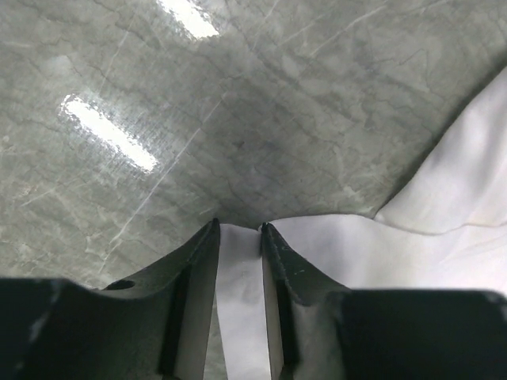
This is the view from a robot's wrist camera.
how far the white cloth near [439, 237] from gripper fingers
approximately 0.096 m

